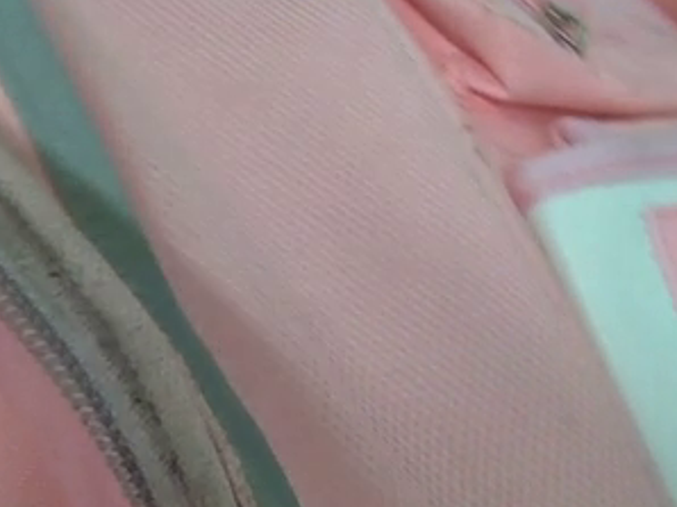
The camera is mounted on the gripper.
Q: distance camera point <119, 230>
Answer in millimeters.
A: 141 millimeters.
Q: What is the depth value of point <39, 319> (millimeters)?
A: 86 millimeters.
Q: Depth reading at point <185, 135> (millimeters)?
A: 157 millimeters.
Q: the depth at point <207, 76> (millimeters)?
A: 166 millimeters.
Q: Compute the depth of point <96, 105> in camera coordinates. Answer in millimeters.
A: 150 millimeters.
Q: Tell me the distance from the viewpoint to point <207, 180>. Answer in millimeters.
A: 155 millimeters.
Q: I want to know how far point <207, 76> is from point <39, 319>. Answer in millimeters.
A: 89 millimeters.
